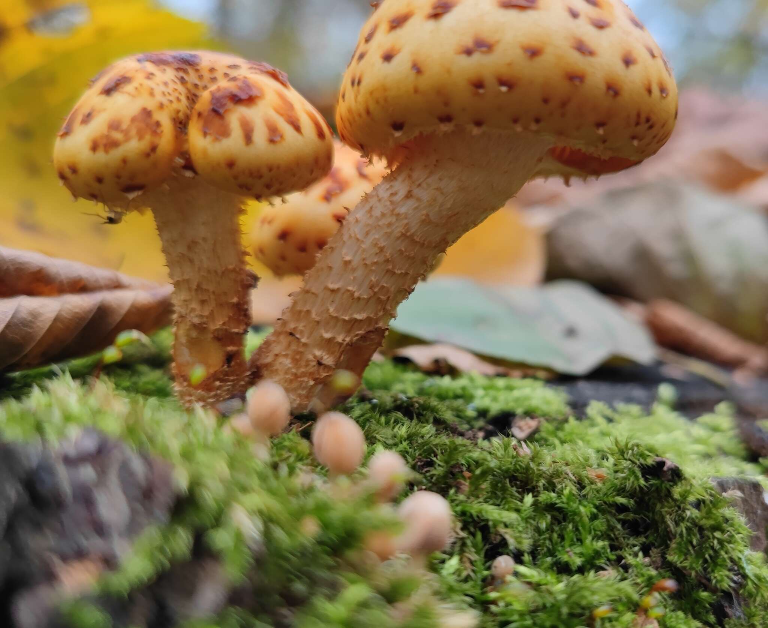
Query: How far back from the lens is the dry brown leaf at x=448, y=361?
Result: The camera is 9.8 inches from the dry brown leaf at x=448, y=361.
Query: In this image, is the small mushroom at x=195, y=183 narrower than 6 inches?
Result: Yes.
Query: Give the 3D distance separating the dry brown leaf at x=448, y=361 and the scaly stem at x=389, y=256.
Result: Best guess: 3.2 inches.
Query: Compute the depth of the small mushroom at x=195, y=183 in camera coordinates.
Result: Somewhere near 6.7 inches.
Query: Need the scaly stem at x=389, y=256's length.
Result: Around 2.5 inches, longest side.
